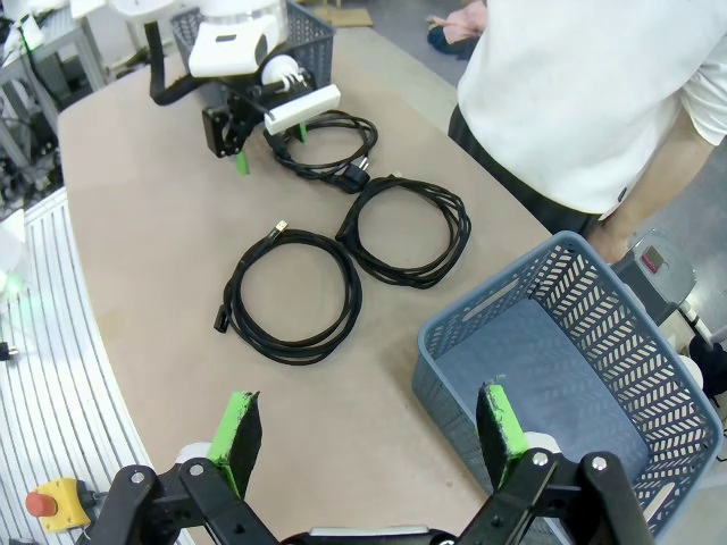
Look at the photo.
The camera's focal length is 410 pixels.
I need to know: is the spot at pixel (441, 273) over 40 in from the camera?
no
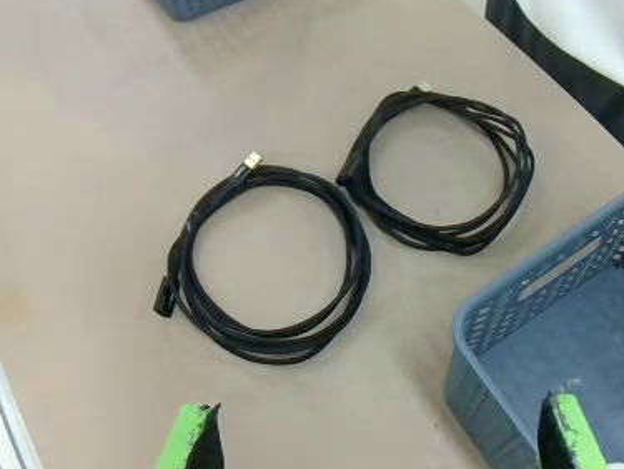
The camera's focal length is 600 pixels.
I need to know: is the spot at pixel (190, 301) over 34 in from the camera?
no
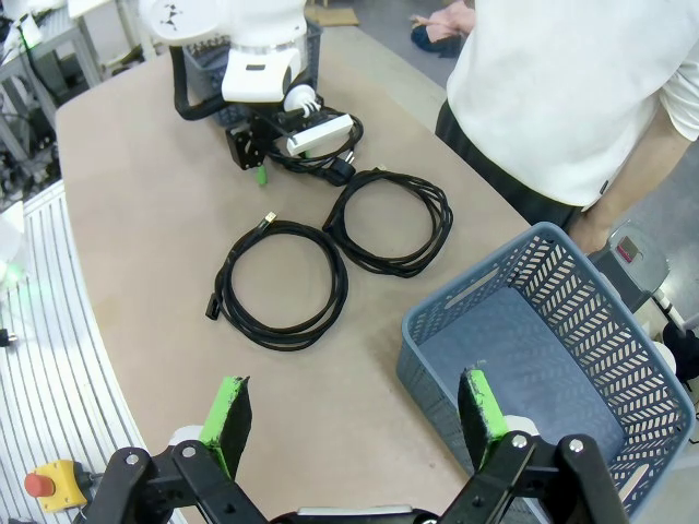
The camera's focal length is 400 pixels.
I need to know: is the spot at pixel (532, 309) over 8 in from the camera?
yes
